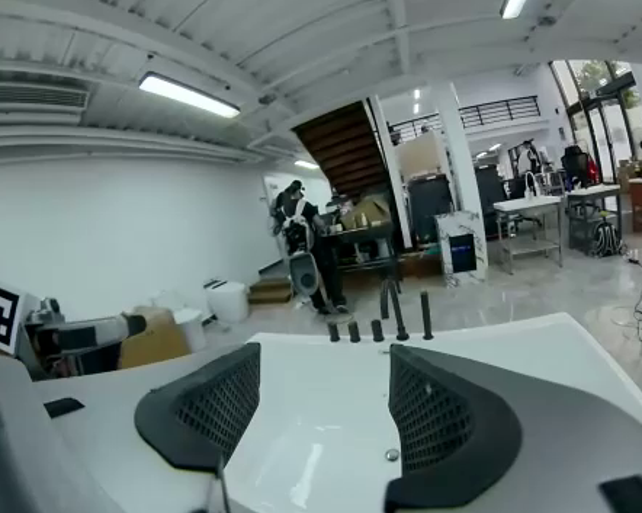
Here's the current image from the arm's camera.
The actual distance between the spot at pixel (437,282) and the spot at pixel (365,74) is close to 9.7 ft.
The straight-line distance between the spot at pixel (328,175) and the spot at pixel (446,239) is 10.1 ft.
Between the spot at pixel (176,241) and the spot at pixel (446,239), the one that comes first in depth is the spot at pixel (446,239).
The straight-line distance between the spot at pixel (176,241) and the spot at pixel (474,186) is 13.4 ft.
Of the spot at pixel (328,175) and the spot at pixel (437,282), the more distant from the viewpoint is the spot at pixel (328,175).
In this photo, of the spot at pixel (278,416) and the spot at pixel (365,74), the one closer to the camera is the spot at pixel (278,416).
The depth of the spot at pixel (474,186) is 7.6 ft.
